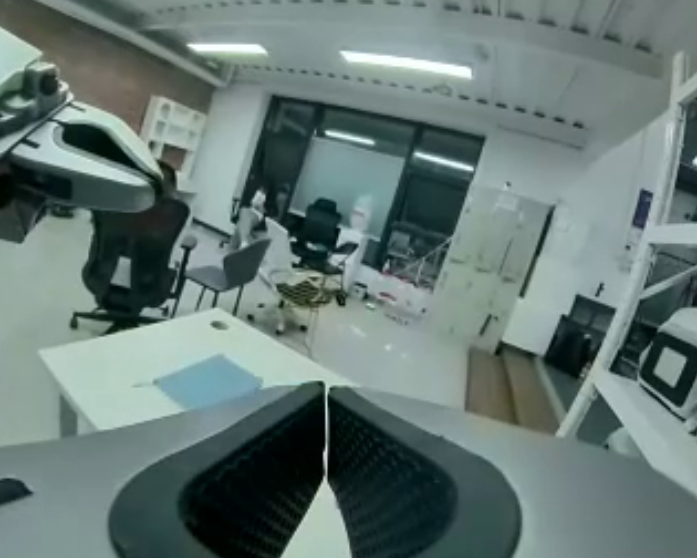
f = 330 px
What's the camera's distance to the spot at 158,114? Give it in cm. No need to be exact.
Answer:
It's roughly 401 cm from the lens.
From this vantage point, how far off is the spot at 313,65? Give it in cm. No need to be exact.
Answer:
Around 400 cm.
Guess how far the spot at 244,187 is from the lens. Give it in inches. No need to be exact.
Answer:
Somewhere near 194 in.
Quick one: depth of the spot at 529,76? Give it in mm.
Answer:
I'd say 2607 mm.
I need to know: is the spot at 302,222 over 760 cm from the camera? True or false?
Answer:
false
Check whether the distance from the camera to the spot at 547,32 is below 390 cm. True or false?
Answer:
true
